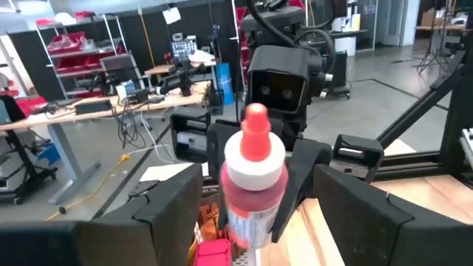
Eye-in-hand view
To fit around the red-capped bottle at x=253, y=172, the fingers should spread 3 cm.
